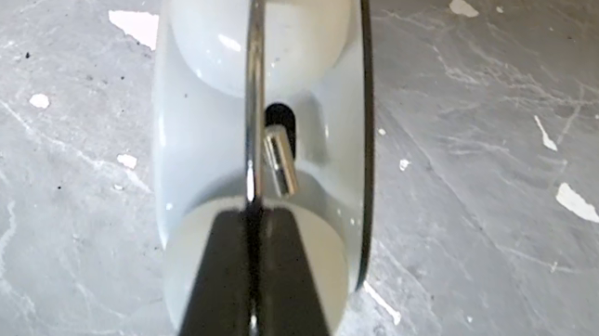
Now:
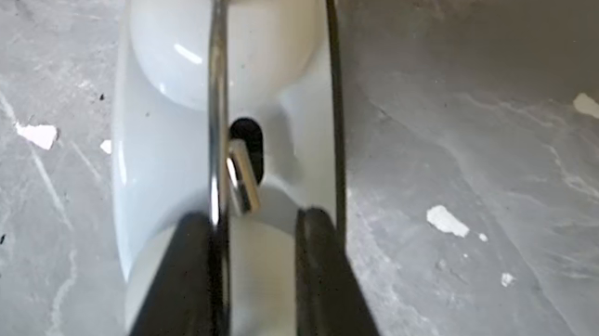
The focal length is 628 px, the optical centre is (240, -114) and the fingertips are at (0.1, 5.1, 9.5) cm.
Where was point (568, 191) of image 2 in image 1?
[449, 82]
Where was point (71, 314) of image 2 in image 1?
[14, 261]
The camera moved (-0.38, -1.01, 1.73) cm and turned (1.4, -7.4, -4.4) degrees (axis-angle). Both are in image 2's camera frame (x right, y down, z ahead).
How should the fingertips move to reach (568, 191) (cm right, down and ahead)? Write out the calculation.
Match in image 1: (449, 82)
Lens distortion: small, but non-square pixels can throw off triangulation
Depth ≈ 18.6 cm
Right of the camera ≈ 9.7 cm
Down from the camera ≈ 8.4 cm
Offset = (right, down, depth) − fingertips = (9.7, 8.4, 18.6) − (0.1, 5.1, 9.5) = (9.6, 3.3, 9.1) cm
Between the fingers? no
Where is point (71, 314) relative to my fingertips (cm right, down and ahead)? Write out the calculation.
Match in image 1: (14, 261)
Lens distortion: small
Without the rotation = (14, 261) rotated by (-1.4, 7.4, 4.4) degrees = (72, 252)
Parallax in y = 252 − 314 = -62 px
Pixels from centre = 252 − (-114) = 366 px
Depth = (focal length × move down − pixels from centre × move ahead) ÷ parallax = (628 × (-1.01) − 366 × 1.73) ÷ (-62) = (-634.28 − 633.18) ÷ (-62) = -1267.46 ÷ (-62) = 20.4 cm
Right of the camera ≈ -5.6 cm
Down from the camera ≈ 13.0 cm
Offset = (right, down, depth) − fingertips = (-5.6, 13.0, 20.4) − (0.1, 5.1, 9.5) = (-5.7, 7.9, 10.9) cm
Between the fingers? no
